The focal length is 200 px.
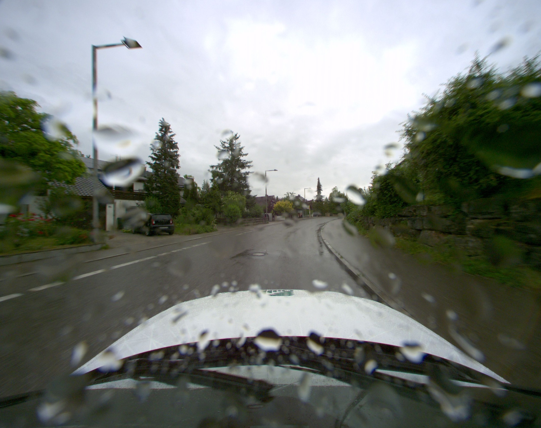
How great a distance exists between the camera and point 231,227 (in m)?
20.5

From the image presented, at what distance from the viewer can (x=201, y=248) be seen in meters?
8.72

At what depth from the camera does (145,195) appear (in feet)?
64.9

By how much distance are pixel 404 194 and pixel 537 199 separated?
5.46m

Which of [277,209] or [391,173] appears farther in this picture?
[277,209]

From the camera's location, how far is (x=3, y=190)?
11.6 meters

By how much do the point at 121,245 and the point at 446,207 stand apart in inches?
489

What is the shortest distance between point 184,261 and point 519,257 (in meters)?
8.04

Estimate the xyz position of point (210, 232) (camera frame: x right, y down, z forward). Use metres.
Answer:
(-5.00, 1.49, 15.95)

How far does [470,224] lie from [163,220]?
47.4 ft

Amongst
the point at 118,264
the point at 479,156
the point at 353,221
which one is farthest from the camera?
the point at 353,221

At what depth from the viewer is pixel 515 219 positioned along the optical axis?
4127 millimetres

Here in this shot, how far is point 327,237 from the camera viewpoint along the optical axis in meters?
11.8

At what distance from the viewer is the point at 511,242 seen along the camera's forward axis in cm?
409

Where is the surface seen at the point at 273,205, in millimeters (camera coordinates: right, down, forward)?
(-215, -1840, 55336)

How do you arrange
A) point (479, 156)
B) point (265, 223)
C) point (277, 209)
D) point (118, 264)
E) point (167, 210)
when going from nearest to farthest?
point (118, 264)
point (479, 156)
point (167, 210)
point (265, 223)
point (277, 209)

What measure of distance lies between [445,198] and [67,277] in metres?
10.6

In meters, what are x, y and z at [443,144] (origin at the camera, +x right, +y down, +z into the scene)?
(4.37, -1.74, 5.23)

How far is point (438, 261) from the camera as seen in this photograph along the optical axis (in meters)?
5.34

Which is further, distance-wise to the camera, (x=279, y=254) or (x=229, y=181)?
(x=229, y=181)

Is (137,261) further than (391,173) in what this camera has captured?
No

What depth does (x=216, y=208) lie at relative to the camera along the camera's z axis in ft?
85.4

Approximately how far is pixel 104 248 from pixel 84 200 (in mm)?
2769
